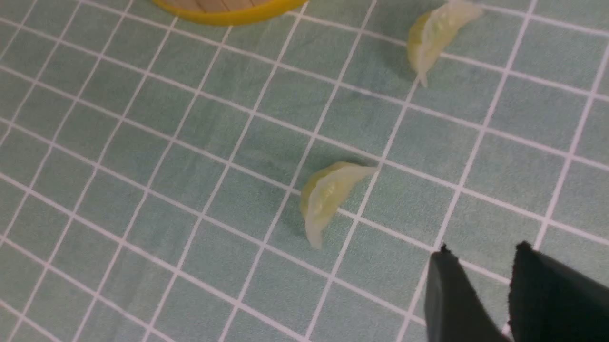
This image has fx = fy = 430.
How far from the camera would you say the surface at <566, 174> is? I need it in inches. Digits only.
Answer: 9.7
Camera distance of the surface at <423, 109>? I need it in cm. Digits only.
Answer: 27.5
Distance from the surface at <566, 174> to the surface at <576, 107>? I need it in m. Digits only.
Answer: 0.041
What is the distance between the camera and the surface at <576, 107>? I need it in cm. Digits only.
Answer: 25.3
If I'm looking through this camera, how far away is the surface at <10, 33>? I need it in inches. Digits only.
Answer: 14.7
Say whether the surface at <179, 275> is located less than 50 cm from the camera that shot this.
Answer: yes
